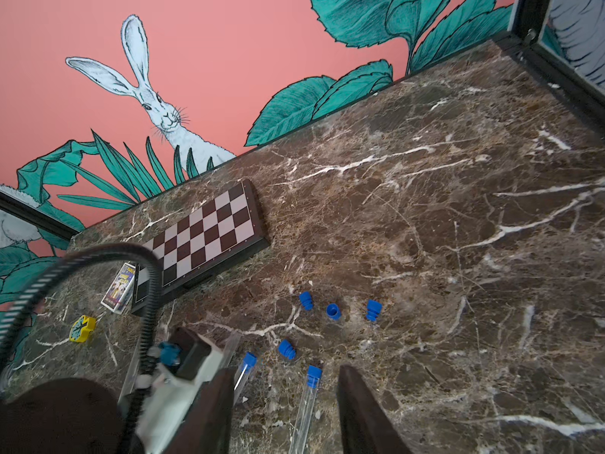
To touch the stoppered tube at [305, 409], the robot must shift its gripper 3cm right, 21cm down and 12cm forward.
